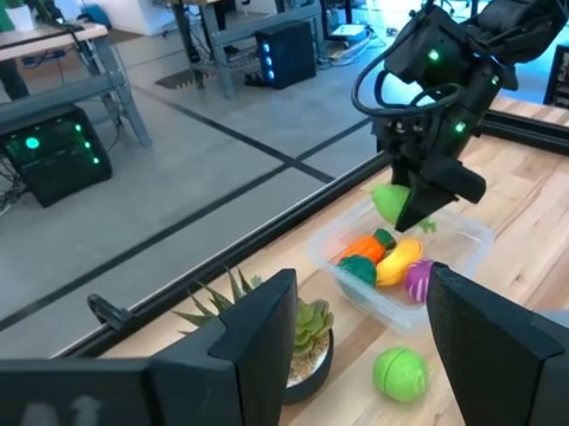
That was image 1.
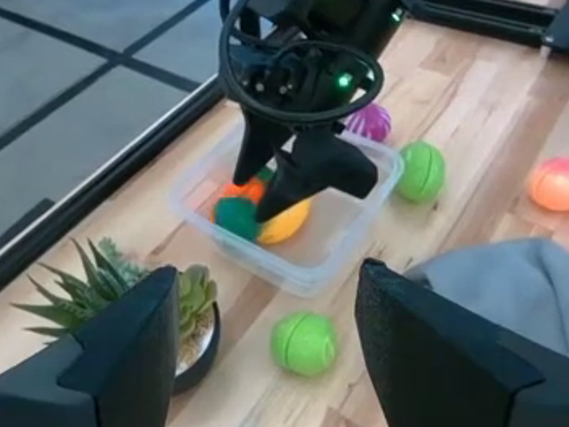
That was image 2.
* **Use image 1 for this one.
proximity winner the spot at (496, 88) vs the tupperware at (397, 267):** the spot at (496, 88)
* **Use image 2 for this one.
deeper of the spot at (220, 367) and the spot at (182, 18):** the spot at (182, 18)
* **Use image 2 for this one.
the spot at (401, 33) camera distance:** 75.8 cm
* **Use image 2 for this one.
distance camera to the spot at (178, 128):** 63.0 cm
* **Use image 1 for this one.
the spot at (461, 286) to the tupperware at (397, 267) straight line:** 39.1 cm
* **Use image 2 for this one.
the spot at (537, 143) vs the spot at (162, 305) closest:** the spot at (162, 305)
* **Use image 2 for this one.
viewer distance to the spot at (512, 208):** 54.2 cm
